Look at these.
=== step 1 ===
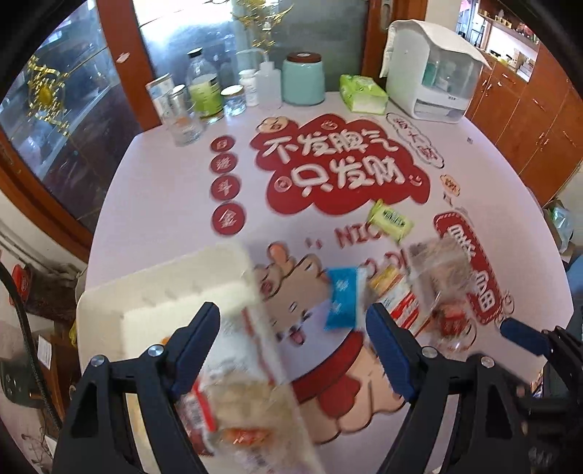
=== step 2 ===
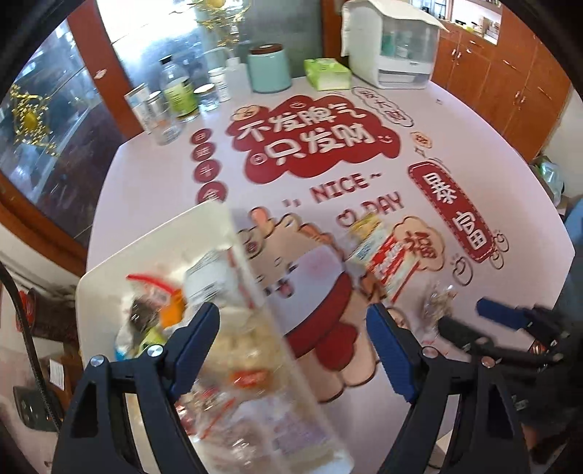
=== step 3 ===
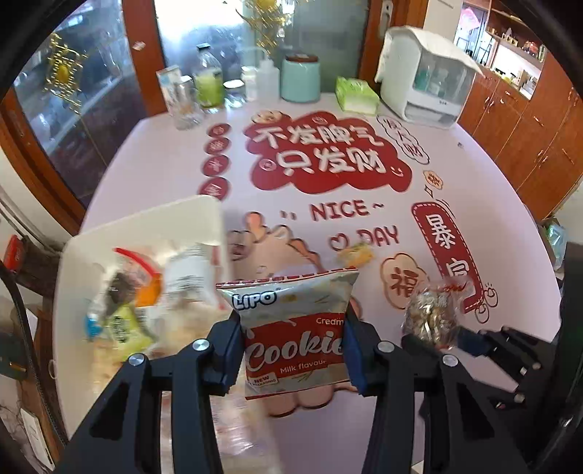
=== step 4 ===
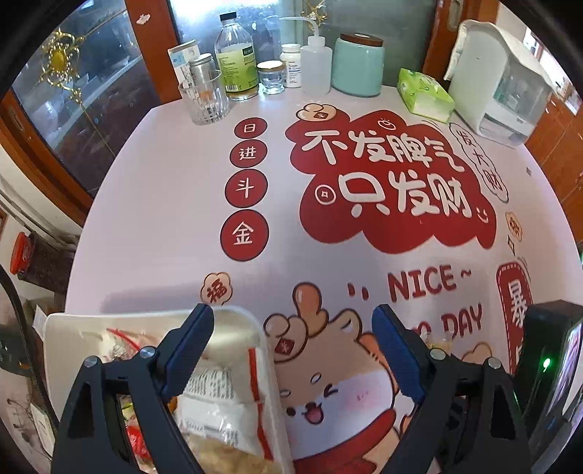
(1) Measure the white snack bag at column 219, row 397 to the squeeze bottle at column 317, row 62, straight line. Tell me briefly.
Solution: Approximately 48.3 cm.
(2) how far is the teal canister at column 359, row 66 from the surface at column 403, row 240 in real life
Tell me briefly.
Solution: Estimated: 33.7 cm.
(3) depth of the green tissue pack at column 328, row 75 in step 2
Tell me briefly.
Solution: Around 43.8 cm.
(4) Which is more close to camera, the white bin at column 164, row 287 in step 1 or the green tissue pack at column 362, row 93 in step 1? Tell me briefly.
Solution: Going with the white bin.
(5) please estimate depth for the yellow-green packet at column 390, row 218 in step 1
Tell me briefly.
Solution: Maybe 29.9 cm.
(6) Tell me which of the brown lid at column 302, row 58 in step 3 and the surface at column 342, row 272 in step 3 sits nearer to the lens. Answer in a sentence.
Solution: It's the surface at column 342, row 272 in step 3.
